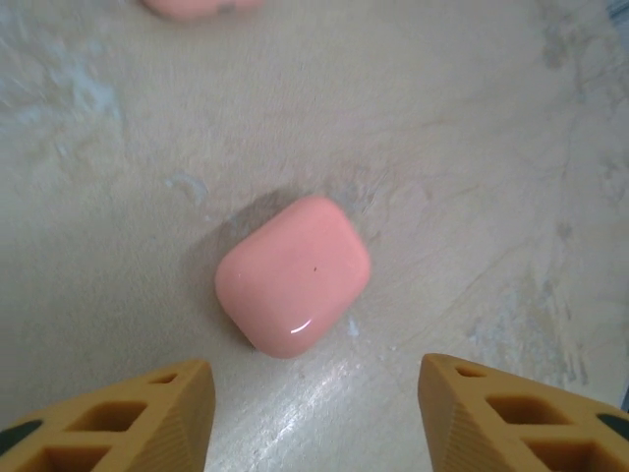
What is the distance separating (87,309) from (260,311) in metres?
0.053

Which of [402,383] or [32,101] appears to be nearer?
[32,101]

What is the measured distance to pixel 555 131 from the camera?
31.0 cm

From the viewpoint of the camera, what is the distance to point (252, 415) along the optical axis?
5.31 inches

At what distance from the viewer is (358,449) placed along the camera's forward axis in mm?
154

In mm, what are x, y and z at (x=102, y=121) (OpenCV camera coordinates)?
(-71, -38, 129)

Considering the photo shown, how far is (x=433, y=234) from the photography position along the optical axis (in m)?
0.205

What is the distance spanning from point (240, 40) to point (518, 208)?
0.669 feet

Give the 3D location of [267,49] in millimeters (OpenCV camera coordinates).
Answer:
(-19, -83, 172)

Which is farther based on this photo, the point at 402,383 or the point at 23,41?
the point at 402,383

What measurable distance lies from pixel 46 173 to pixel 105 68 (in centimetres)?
4.4

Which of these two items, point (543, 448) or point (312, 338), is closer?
point (543, 448)

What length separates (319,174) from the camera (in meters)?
0.173

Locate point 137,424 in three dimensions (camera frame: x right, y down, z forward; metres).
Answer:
(-0.028, 0.031, 0.061)

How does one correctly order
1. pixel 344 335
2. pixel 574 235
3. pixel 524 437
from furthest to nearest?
1. pixel 574 235
2. pixel 344 335
3. pixel 524 437

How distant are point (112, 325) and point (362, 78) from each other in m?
0.164

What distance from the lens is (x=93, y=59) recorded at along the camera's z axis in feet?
0.432

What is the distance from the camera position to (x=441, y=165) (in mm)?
221

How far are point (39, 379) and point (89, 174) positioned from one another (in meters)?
0.063

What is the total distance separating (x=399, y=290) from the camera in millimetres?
184

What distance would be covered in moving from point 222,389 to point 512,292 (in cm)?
18.4

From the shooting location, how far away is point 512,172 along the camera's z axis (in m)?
0.261

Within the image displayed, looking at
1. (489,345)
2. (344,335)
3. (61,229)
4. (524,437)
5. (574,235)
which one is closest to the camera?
(524,437)
